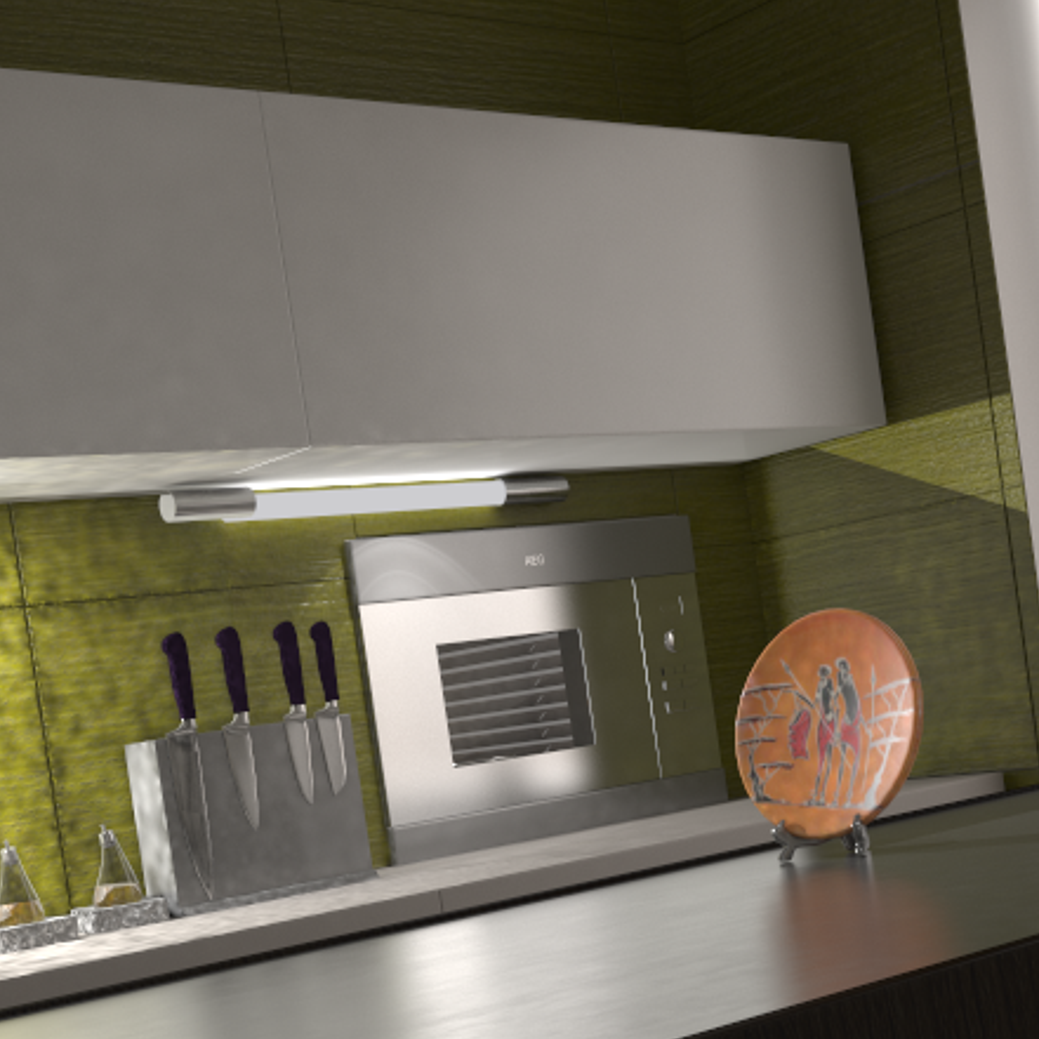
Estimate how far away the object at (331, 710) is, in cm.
274.1
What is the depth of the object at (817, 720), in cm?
164.3
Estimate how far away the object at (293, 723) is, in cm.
270.9
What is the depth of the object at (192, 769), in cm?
260.5
